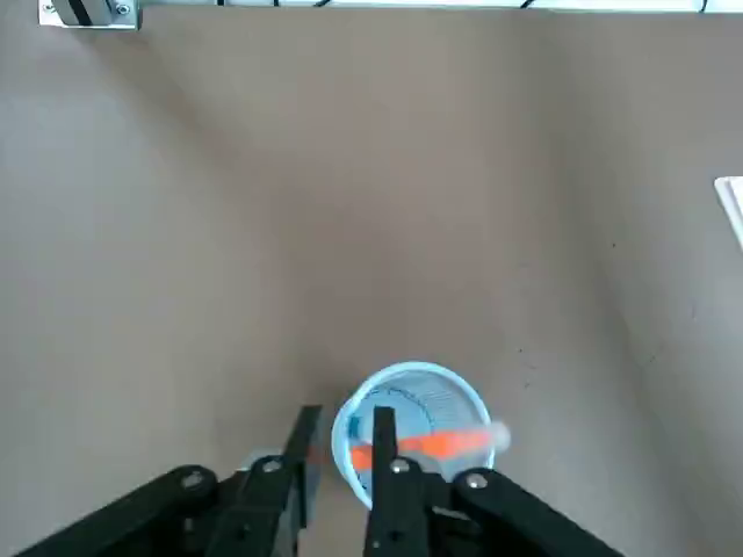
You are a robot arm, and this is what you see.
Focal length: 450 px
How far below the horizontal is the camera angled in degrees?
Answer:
Around 68°
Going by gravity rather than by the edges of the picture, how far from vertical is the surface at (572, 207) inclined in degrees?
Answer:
Around 90°
